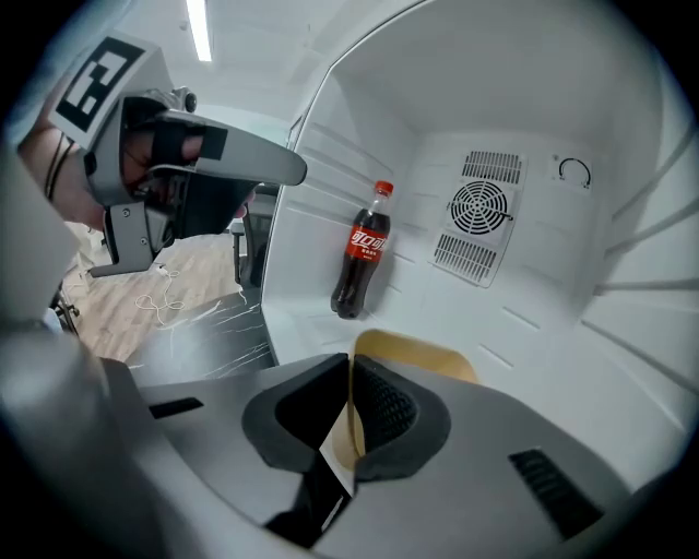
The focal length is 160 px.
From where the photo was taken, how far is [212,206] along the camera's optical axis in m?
0.105

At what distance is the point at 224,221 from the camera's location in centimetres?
12.1

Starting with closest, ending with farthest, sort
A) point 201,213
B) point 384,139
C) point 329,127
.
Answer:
point 201,213 < point 329,127 < point 384,139

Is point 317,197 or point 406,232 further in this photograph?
point 406,232

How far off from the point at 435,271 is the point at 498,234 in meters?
0.112

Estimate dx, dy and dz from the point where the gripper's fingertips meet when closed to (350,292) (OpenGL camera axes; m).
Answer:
(0.006, 0.024, -0.201)

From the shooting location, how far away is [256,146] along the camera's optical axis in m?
0.079

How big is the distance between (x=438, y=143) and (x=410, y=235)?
0.595 feet

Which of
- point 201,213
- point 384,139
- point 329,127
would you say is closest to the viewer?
point 201,213

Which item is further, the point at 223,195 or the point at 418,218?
the point at 418,218

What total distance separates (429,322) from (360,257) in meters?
0.165

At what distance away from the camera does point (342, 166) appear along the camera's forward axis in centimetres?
23.0

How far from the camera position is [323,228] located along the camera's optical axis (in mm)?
271

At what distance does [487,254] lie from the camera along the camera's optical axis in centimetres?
19.5

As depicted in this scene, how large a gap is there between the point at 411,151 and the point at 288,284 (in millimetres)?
351

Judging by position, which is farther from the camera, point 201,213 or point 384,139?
point 384,139

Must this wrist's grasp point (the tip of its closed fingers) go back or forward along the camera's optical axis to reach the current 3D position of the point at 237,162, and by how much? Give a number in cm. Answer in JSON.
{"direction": "back", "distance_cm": 3.0}

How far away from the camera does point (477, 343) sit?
0.202 meters

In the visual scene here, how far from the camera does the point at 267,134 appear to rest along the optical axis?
103.75 inches

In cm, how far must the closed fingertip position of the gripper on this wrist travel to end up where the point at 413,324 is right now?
22.3

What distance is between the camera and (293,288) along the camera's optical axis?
0.994ft

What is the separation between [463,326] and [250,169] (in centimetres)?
31.0

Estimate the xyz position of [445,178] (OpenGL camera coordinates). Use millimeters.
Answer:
(159, 165, -233)

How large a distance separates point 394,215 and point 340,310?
8.71 inches

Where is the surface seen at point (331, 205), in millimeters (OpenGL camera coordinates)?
(-31, 116, -257)

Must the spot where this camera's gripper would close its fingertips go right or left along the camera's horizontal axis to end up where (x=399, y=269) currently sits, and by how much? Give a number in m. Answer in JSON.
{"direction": "right", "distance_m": 0.101}

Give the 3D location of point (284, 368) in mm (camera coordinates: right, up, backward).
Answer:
(-35, -49, -78)
